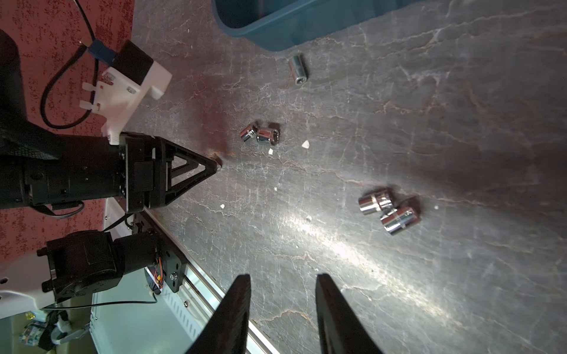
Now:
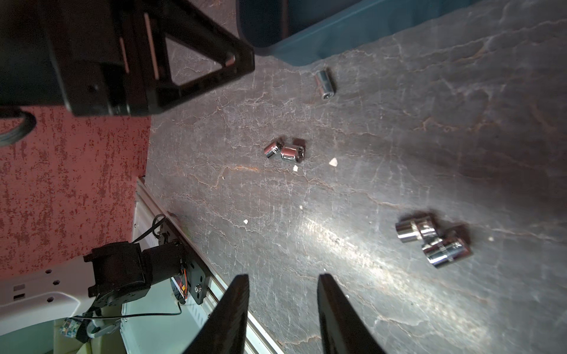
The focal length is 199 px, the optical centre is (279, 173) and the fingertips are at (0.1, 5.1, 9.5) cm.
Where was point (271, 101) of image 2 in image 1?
[248, 86]
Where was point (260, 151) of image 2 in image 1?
[236, 136]
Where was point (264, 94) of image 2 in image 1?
[241, 79]
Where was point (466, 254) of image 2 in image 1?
[415, 220]
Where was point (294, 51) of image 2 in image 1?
[269, 35]
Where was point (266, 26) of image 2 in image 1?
[242, 6]
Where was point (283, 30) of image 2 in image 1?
[259, 10]
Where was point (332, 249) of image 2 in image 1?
[304, 227]
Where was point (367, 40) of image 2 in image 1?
[336, 28]
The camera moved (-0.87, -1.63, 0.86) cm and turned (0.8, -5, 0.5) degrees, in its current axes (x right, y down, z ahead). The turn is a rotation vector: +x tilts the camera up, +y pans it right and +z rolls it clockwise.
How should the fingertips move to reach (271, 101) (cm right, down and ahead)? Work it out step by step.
Same point in image 1: (248, 86)
Lens distortion: small, but non-square pixels can throw off triangulation
Depth ≈ 26.2 cm
Right of the camera ≈ -1.0 cm
Down from the camera ≈ -8.8 cm
Offset = (right, down, depth) − fingertips = (-1.0, -8.8, 26.2) − (0.1, 5.1, 9.5) = (-1.1, -13.9, 16.7) cm
Between the fingers? no
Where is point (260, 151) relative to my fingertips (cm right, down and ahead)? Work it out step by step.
Same point in image 1: (236, 136)
Lens distortion: small
Corrected for the turn = (236, 136) rotated by (-0.8, 5, -0.5) degrees = (254, 140)
Shift in y = 140 − 151 = -11 px
Pixels from centre = 140 − 173 = -33 px
Depth = (focal length × move down − pixels from centre × move ahead) ÷ shift = (199 × (-1.63) − (-33) × 0.86) ÷ (-11) = (-324.37 − (-28.38)) ÷ (-11) = -295.99 ÷ (-11) = 26.9 cm
Right of the camera ≈ -2.6 cm
Down from the camera ≈ -2.7 cm
Offset = (right, down, depth) − fingertips = (-2.6, -2.7, 26.9) − (0.1, 5.1, 9.5) = (-2.7, -7.8, 17.4) cm
Between the fingers? no
